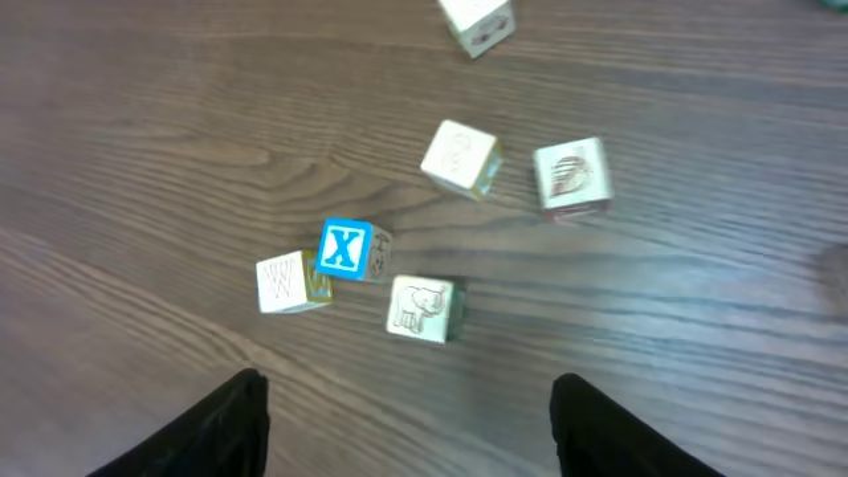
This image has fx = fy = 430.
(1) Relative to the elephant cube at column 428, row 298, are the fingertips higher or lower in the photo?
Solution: lower
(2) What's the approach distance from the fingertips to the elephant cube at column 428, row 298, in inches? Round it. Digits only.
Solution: 4
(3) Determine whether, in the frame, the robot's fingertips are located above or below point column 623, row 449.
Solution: above
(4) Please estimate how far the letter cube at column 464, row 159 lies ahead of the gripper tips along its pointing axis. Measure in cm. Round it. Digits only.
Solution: 14
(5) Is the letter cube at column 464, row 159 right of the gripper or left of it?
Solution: right
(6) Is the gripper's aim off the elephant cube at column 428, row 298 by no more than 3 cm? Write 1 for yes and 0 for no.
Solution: 0
